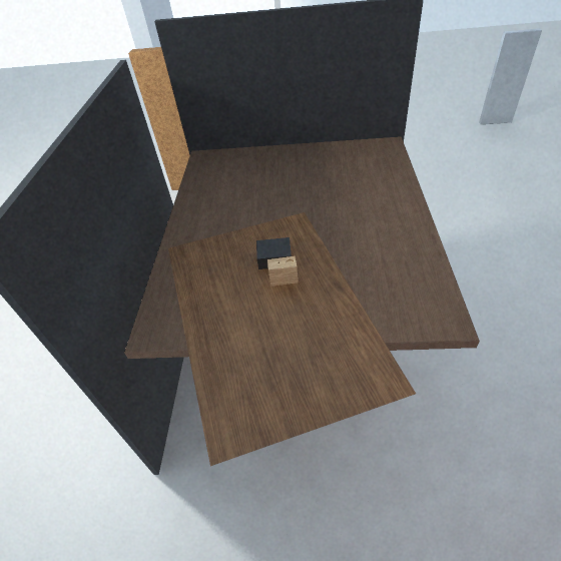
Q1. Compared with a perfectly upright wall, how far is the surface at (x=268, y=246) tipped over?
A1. approximately 90°

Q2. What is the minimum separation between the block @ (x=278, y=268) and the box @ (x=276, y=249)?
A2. approximately 2 centimetres

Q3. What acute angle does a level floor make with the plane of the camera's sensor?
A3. approximately 44°

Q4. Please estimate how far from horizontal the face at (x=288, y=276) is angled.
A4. approximately 90°

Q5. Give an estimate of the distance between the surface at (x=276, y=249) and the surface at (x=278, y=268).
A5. approximately 9 centimetres

